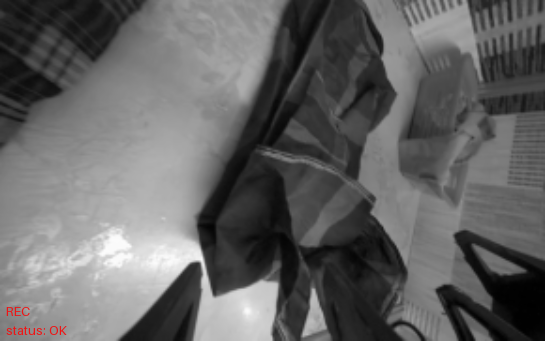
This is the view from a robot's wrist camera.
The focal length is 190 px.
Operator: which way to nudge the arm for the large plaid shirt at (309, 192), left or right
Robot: For the large plaid shirt at (309, 192), it's right.
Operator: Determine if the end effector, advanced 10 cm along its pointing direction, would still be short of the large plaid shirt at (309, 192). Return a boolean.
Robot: true
